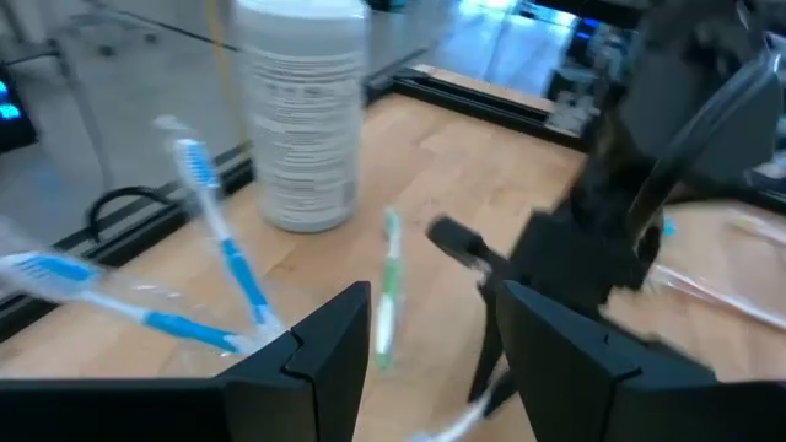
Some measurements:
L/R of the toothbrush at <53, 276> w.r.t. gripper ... left
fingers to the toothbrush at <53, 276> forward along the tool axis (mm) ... 51
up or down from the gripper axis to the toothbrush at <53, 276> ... down
